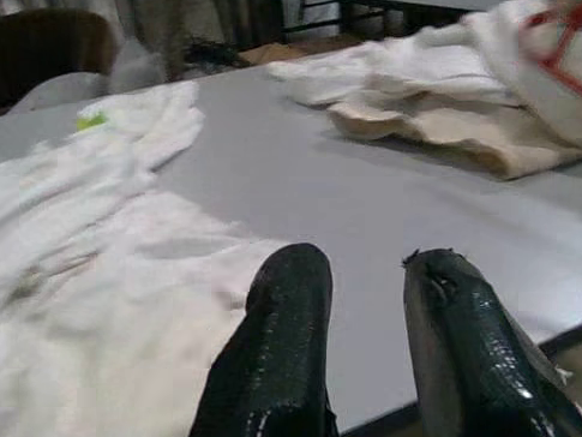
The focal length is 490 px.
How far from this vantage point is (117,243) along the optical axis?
343mm

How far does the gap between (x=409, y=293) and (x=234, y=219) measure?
0.31 metres

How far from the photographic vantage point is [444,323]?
2.71 inches

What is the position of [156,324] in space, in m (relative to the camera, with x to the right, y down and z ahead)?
(-0.073, 0.059, 0.271)

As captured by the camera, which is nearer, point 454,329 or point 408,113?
point 454,329

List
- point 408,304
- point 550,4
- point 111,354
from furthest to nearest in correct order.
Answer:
point 550,4
point 111,354
point 408,304

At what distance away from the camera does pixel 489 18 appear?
20.16 inches

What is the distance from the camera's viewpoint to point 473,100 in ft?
1.50

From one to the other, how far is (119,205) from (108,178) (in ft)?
0.10

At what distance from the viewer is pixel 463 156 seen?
1.407ft

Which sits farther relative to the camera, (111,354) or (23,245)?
(23,245)

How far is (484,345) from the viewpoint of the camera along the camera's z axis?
0.204 ft

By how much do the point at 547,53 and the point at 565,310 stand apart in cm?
25.1

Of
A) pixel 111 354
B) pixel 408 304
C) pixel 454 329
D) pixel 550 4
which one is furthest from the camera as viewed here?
pixel 550 4

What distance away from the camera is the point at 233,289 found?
295 mm

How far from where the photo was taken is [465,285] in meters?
0.07

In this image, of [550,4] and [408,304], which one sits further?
[550,4]

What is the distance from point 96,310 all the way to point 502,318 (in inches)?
10.30

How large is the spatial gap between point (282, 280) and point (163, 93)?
65.7 cm

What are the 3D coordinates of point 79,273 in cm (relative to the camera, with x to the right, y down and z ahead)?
(-13.1, 3.5, 31.4)

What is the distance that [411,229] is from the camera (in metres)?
0.35

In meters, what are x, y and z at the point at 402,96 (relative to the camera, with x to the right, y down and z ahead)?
(0.112, -0.121, 0.487)

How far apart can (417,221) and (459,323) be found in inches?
11.63
